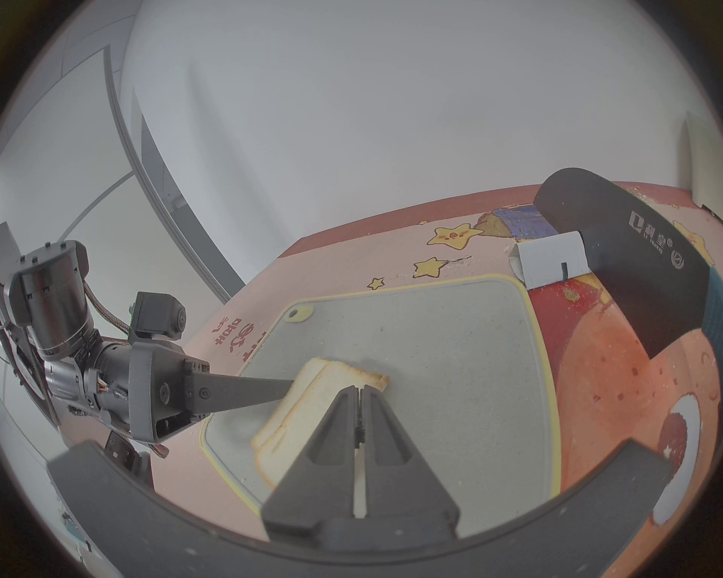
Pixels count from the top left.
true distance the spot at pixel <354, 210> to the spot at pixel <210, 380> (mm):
448
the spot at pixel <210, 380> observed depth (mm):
89
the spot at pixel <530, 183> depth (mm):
241
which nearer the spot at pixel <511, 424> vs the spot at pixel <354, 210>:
spot at pixel <511, 424>
